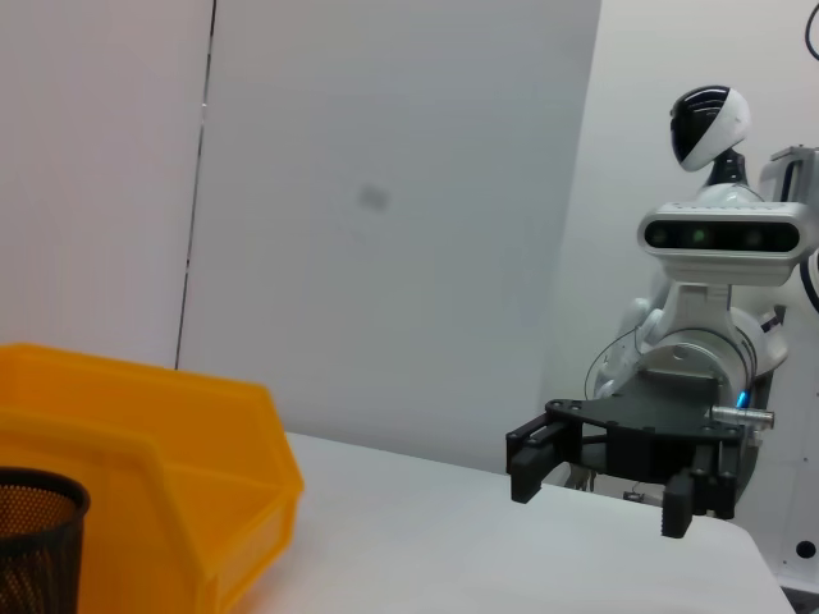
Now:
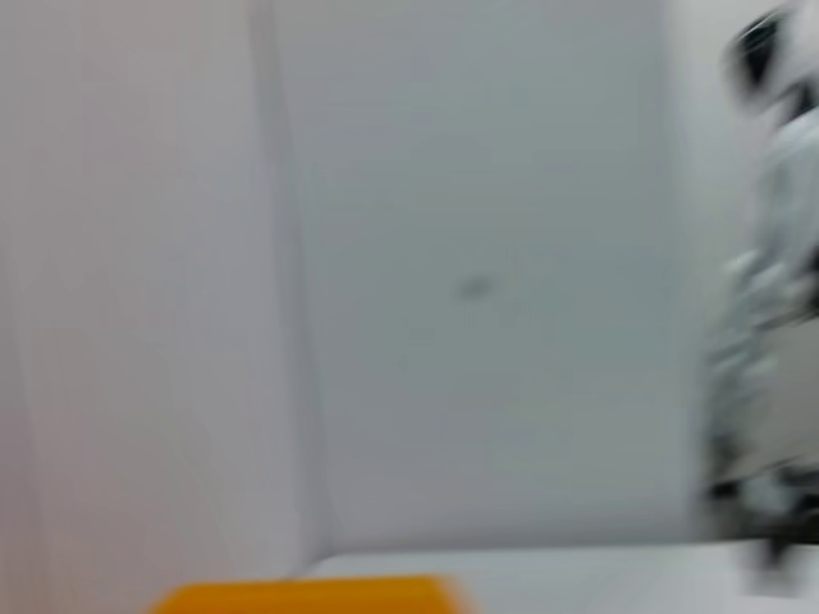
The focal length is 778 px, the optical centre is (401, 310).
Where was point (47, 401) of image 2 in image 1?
out of view
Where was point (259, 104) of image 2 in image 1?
out of view
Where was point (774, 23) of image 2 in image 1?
[722, 92]
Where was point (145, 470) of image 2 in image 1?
out of view
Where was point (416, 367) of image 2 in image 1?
[287, 259]
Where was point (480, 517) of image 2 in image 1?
[305, 415]
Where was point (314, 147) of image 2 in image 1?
[249, 19]
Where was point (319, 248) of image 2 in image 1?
[226, 118]
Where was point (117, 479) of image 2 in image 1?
out of view
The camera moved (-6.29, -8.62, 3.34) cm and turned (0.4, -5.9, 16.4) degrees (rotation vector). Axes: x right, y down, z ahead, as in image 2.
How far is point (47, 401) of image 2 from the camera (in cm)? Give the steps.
In image 1: out of view, so can't triangulate
Depth ≈ 46.7 cm
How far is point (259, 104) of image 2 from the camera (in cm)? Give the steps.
In image 1: out of view, so can't triangulate
Depth ≈ 77.5 cm
